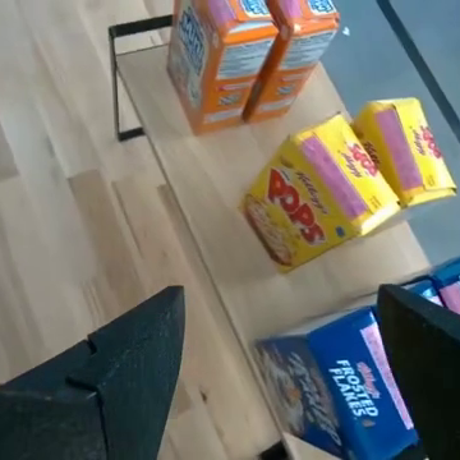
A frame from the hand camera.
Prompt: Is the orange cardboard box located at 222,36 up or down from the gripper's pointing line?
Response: up

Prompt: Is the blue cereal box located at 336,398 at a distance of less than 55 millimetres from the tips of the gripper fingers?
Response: no

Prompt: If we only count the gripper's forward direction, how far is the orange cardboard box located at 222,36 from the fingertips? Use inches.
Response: 7.3 inches

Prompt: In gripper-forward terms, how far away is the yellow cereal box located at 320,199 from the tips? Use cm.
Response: 15.1 centimetres

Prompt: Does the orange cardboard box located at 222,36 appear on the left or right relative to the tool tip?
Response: left

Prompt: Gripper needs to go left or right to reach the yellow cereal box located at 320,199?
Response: right

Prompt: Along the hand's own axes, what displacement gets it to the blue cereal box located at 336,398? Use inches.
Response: 1.4 inches right, 3.9 inches down, 2.8 inches forward

